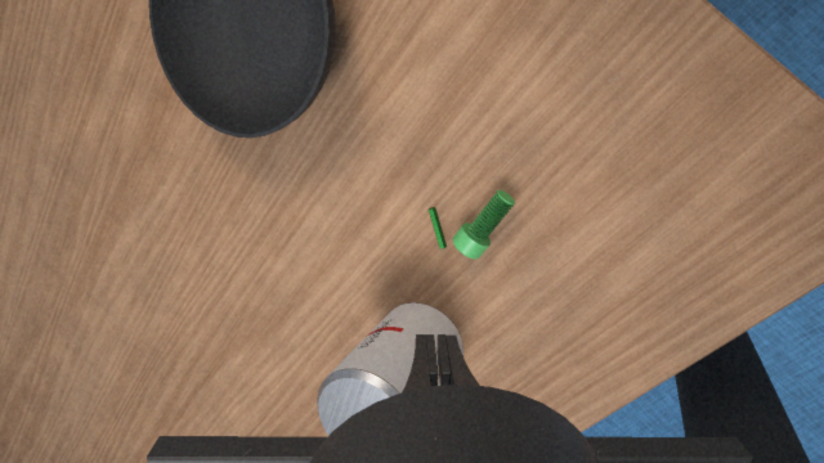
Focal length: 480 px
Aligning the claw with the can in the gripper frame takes 2.5cm to the left and 11.2cm down.
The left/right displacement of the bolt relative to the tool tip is 4.9cm to the right.
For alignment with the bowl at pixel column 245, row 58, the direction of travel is left.
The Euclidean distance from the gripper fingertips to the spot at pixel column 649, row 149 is 22.9cm.
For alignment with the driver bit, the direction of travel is right.
